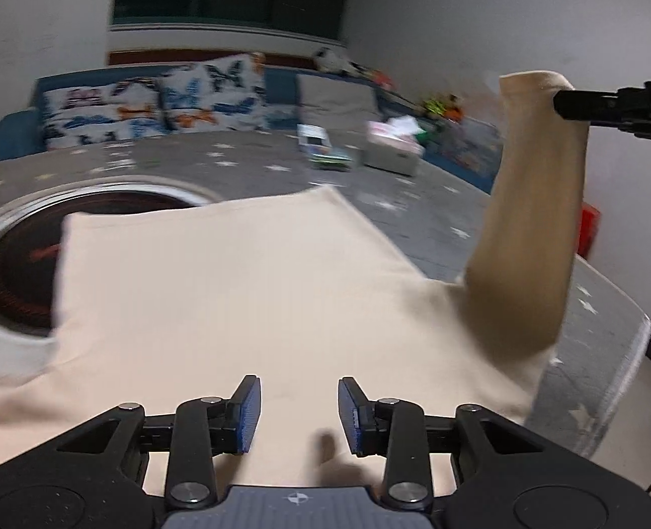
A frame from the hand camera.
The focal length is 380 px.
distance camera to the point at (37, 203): 325 mm.
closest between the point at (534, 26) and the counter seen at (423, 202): The counter seen at (423, 202).
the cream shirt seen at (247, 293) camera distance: 255 mm.
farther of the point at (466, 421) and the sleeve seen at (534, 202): The sleeve seen at (534, 202).
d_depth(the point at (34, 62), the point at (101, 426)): 1240 mm.
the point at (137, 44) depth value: 1918 mm.
